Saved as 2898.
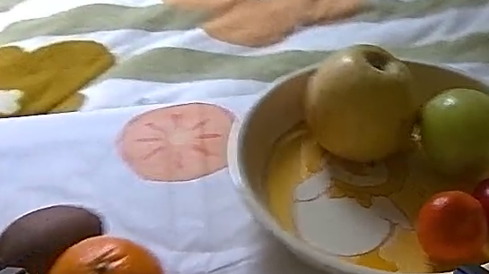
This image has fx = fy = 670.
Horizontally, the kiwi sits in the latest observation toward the left.
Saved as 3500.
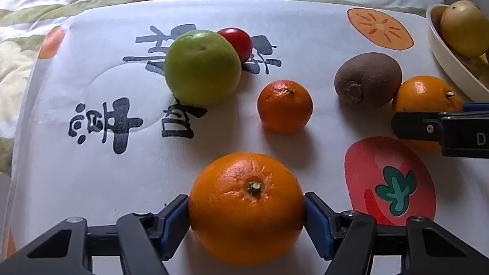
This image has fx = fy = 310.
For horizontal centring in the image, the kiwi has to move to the left.
